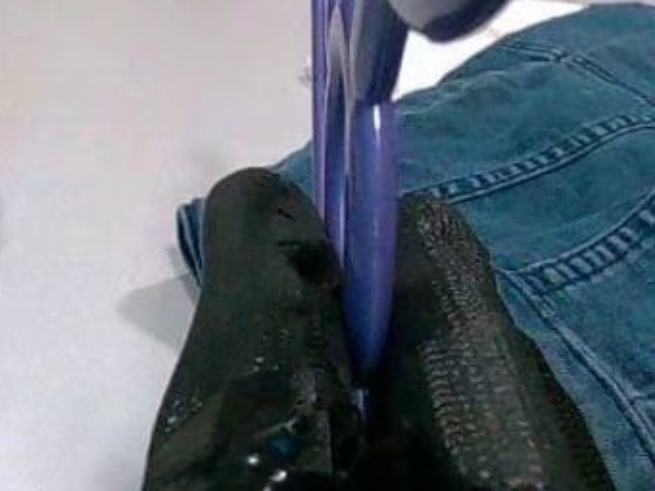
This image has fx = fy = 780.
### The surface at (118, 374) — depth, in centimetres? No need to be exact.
27 centimetres.

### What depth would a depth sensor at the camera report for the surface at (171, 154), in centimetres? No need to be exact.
40 centimetres.

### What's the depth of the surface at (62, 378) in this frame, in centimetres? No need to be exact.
26 centimetres.

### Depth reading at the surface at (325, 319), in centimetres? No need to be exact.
7 centimetres.

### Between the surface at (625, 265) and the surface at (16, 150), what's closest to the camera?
The surface at (625, 265).

